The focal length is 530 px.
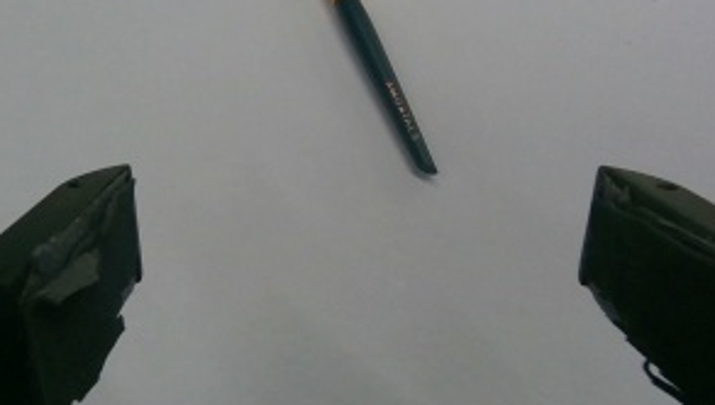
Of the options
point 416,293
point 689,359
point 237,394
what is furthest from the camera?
point 416,293

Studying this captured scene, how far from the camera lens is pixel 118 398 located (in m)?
0.166

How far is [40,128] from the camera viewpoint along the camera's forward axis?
0.216 meters

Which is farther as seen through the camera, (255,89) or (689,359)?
(255,89)

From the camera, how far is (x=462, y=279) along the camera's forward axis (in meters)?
0.195

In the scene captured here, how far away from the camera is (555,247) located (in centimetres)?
20.4

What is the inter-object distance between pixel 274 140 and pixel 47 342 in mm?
161

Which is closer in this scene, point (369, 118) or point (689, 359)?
point (689, 359)

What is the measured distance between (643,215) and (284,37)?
202mm

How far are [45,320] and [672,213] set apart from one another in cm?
8.5

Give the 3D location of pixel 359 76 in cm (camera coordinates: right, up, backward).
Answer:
(0.1, 5.7, -24.0)

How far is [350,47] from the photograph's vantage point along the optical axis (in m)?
0.249

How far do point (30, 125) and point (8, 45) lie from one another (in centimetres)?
5.6

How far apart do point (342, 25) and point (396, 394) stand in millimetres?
170

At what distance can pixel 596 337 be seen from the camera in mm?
188

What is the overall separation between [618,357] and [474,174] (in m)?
0.080

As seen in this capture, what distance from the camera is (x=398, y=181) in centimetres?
21.4

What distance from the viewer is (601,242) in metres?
0.090

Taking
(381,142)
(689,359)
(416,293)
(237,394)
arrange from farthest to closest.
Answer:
(381,142)
(416,293)
(237,394)
(689,359)

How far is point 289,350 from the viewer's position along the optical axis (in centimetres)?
17.8

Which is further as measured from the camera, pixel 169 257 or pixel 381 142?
pixel 381 142

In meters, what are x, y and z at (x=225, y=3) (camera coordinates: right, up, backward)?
(-0.067, 0.102, -0.261)

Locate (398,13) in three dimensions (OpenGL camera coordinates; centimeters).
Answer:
(2.0, 9.5, -26.4)
